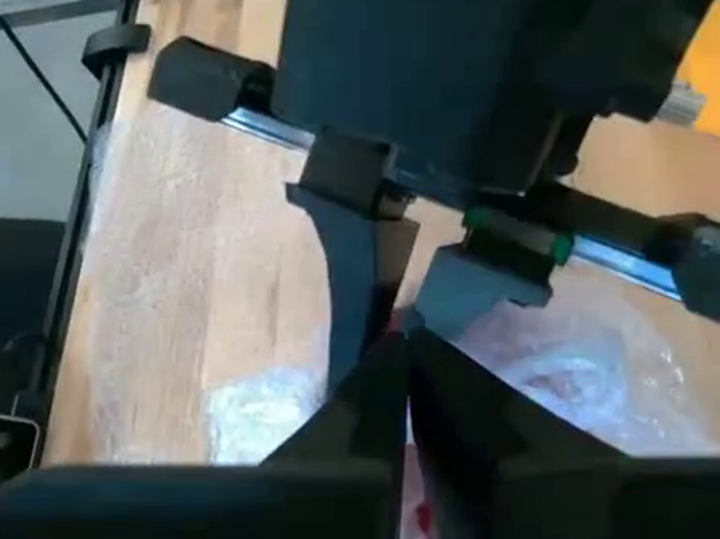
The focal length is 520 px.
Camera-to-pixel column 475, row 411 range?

roughly 69 mm

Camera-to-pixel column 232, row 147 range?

roughly 364 mm

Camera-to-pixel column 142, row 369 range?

roughly 308 mm

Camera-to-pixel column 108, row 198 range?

roughly 367 mm

